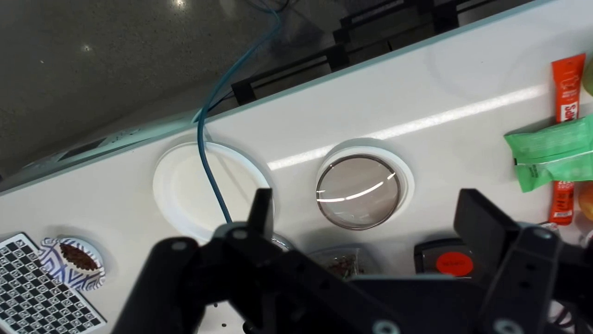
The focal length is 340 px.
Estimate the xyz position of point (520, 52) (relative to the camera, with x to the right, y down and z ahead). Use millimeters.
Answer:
(273, -143, 419)

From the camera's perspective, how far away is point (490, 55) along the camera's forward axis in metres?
0.427

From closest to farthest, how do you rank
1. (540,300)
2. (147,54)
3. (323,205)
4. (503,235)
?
(540,300), (503,235), (323,205), (147,54)

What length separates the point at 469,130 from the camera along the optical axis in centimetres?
47.6

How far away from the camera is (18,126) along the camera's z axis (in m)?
1.698

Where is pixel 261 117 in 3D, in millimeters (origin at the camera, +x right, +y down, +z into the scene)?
(-58, -78, 521)

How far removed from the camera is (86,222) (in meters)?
0.699

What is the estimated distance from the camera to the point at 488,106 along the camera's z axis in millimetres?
457

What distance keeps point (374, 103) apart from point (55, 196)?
642 millimetres

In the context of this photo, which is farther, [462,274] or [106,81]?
[106,81]

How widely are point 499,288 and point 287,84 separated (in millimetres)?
549

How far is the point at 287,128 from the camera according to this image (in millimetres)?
522

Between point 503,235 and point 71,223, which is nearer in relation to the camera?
point 503,235

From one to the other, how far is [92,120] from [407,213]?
62.71 inches

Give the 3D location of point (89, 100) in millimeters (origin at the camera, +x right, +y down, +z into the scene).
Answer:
(-962, -309, 1560)

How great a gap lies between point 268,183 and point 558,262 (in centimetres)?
49.7

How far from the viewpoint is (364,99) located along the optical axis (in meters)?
0.480

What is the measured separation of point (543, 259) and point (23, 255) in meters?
0.967

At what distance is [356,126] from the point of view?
19.74 inches

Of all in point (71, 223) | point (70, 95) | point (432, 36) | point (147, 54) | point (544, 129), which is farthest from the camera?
point (70, 95)

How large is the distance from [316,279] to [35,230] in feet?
2.870

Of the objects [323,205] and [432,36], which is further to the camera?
[323,205]

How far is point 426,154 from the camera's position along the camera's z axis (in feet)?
1.652
